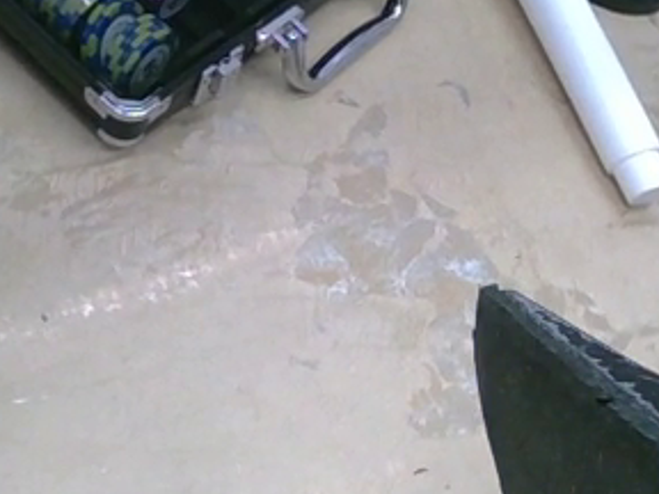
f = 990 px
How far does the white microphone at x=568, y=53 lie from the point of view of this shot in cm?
54.9
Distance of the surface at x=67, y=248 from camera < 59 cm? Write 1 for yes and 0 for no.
1
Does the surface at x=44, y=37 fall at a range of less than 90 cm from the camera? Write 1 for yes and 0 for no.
1
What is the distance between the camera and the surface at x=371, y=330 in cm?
44.8
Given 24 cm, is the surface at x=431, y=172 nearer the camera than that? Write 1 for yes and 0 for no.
0
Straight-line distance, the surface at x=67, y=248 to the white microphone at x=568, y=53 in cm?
29.9
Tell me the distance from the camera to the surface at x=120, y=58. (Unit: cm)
41.7
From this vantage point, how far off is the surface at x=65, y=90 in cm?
44.6
